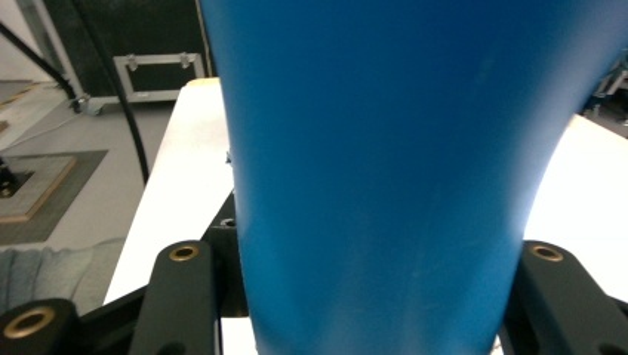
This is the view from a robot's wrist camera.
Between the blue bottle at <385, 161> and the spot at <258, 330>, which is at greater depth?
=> the spot at <258, 330>
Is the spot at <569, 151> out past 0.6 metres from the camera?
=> no
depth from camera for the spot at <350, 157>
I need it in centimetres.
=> 4.3 centimetres
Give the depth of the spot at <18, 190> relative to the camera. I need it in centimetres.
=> 130.0 centimetres
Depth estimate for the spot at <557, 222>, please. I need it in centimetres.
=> 26.9 centimetres
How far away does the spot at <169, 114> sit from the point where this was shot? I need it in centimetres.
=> 189.3 centimetres
